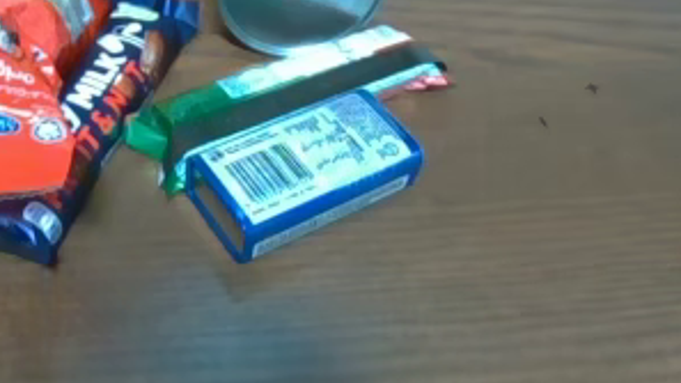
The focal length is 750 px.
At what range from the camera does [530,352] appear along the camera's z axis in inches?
9.96

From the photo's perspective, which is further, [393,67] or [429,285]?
[393,67]

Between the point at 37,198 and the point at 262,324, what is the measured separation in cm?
8.3

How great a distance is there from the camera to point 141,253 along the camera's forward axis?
24.5 cm

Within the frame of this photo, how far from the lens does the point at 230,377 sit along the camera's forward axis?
0.223 meters

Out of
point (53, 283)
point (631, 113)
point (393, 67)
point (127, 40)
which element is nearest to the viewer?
point (53, 283)

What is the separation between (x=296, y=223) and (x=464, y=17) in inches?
6.65

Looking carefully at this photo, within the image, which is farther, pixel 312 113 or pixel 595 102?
pixel 595 102

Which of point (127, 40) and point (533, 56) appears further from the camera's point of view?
point (533, 56)

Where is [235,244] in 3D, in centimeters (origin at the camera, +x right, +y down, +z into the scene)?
(-3.6, 1.8, 24.5)

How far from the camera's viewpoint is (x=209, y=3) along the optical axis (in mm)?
340

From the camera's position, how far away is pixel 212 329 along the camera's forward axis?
0.763 ft

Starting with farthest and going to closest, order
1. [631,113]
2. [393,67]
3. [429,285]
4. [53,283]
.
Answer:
[631,113], [393,67], [429,285], [53,283]

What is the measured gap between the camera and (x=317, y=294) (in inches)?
9.84

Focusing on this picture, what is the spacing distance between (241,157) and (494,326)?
10.2 centimetres

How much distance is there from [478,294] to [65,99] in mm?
160

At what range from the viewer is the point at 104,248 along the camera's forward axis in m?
0.243

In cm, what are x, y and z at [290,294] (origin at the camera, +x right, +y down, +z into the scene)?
(-1.7, 3.4, 24.8)

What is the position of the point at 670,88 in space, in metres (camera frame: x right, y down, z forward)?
(0.147, -0.046, 0.364)

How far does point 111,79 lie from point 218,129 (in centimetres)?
4.7

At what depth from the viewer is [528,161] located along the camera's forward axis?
1.028 ft

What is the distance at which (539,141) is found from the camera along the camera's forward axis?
1.060 feet

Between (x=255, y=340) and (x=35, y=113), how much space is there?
0.320ft
